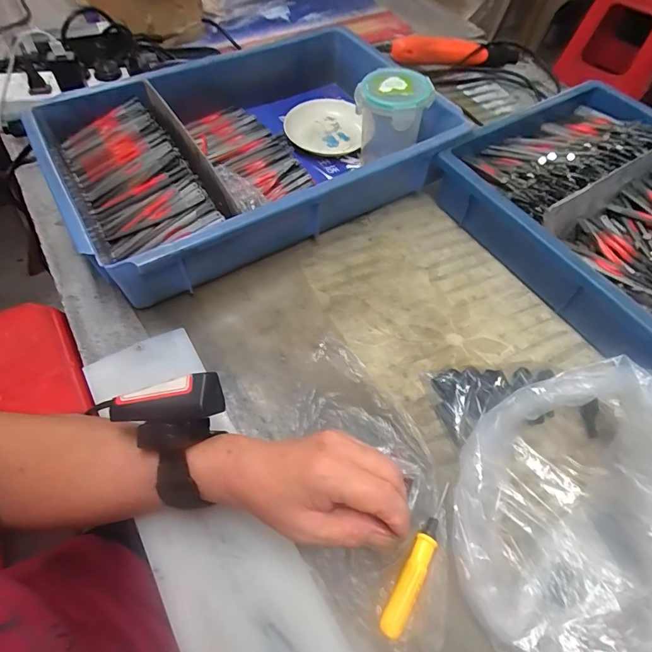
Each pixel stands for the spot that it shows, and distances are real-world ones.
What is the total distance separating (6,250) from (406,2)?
1216 mm

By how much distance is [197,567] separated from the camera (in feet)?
0.96

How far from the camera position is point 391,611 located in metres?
0.29

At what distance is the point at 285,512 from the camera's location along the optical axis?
0.25m

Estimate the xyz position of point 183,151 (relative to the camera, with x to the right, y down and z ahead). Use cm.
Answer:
(-16.5, -20.2, 47.8)

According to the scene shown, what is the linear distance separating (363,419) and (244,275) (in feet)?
0.66

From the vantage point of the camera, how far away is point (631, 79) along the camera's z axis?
1535 mm

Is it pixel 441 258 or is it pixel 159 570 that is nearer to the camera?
pixel 159 570

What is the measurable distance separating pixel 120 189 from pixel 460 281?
37.3cm

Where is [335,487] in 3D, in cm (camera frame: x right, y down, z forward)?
(0.5, 9.3, 24.0)

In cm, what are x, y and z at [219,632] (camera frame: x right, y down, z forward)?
(-7.1, 20.5, 27.6)

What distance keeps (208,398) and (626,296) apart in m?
0.39

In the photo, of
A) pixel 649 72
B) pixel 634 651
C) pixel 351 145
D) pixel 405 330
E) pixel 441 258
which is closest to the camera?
pixel 634 651

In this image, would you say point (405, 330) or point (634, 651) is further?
point (405, 330)

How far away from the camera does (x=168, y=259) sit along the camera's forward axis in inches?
14.35

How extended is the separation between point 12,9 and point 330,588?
113.5cm

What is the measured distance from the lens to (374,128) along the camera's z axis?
496 millimetres

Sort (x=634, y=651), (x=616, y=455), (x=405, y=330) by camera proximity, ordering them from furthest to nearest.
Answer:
(x=405, y=330) → (x=616, y=455) → (x=634, y=651)

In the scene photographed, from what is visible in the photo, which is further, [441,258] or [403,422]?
[441,258]

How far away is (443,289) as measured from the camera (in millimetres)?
449

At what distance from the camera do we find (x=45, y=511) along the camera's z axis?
10.65 inches

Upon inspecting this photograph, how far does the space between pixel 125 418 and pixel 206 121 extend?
446mm

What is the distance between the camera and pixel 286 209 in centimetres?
40.0
